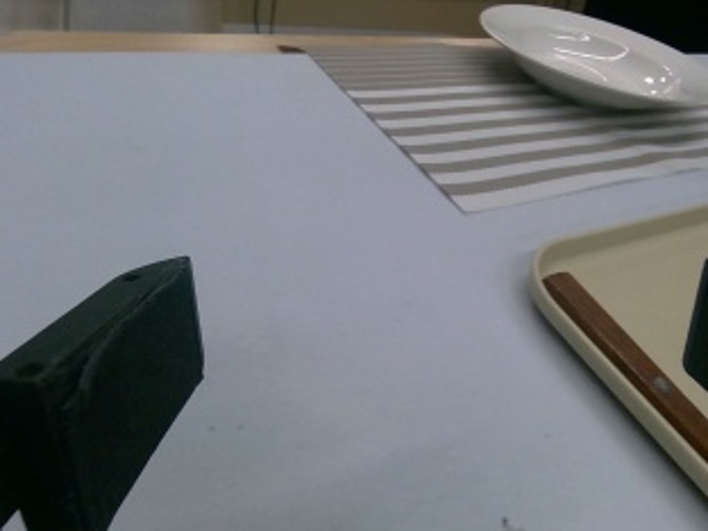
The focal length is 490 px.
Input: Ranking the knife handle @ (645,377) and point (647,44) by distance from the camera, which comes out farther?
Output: Point (647,44).
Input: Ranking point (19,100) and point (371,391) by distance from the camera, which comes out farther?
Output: Point (19,100).
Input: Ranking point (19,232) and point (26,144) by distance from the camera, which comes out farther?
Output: Point (26,144).
